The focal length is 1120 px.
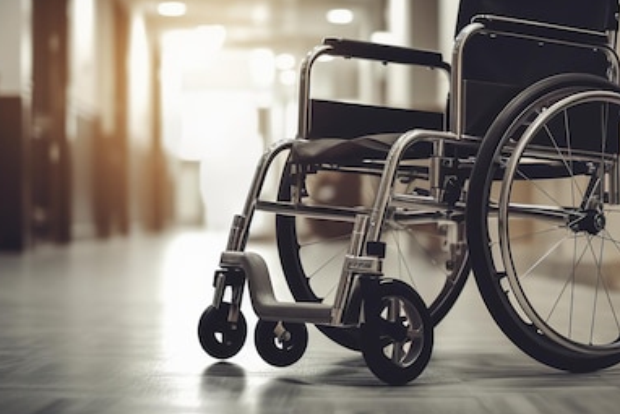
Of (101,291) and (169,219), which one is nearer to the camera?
(101,291)

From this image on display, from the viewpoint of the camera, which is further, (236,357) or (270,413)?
(236,357)

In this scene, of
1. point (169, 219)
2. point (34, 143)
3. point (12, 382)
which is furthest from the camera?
point (169, 219)

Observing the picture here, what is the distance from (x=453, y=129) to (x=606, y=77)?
1.25 ft

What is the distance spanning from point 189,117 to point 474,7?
54.9ft

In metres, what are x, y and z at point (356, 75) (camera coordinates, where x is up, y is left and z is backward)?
(1.88, -0.66, -15.98)

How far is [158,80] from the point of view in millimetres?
14540

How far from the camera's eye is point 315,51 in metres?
2.15

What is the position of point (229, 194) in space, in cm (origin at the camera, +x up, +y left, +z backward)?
(21, 130, -1833)

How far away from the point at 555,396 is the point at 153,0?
10.7 metres

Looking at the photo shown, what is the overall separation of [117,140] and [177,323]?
29.8ft

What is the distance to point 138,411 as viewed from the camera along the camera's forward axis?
5.29 feet

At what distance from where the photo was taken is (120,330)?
106 inches

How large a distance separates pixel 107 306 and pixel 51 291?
68 centimetres

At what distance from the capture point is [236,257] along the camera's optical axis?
2.01m

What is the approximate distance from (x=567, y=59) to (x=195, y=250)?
19.0ft

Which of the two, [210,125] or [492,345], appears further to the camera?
[210,125]

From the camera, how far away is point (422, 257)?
21.0 ft

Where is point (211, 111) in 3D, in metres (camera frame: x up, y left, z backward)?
(1.60, 1.63, -18.81)

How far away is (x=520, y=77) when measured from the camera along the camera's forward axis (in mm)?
2058

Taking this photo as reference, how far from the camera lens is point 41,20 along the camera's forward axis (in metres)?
8.72

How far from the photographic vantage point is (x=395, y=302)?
71.7 inches

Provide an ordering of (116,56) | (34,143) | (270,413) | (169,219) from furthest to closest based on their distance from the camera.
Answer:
1. (169,219)
2. (116,56)
3. (34,143)
4. (270,413)
